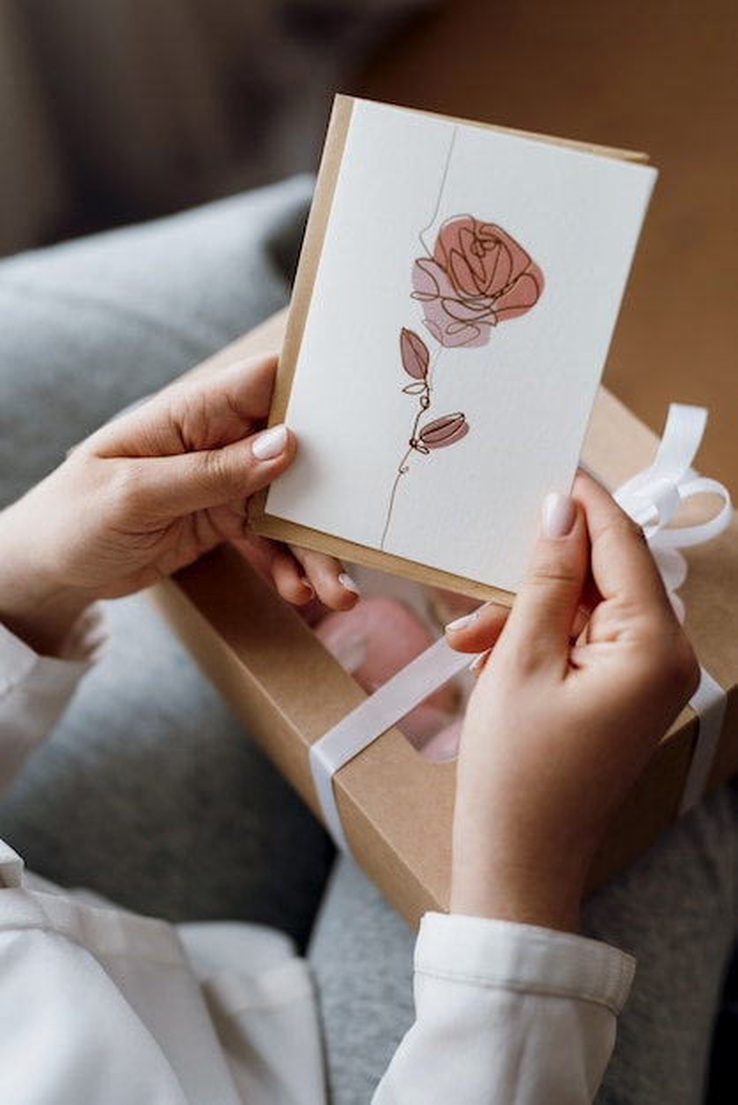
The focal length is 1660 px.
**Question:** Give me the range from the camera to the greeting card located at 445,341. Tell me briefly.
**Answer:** Approximately 536 mm.

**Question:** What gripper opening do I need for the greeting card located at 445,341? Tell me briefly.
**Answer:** 101 mm wide.

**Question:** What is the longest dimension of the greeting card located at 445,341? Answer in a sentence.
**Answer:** I'd put the greeting card located at 445,341 at 147 mm.

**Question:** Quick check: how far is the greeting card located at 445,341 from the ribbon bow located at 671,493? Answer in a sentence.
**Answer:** I'd say 95 mm.

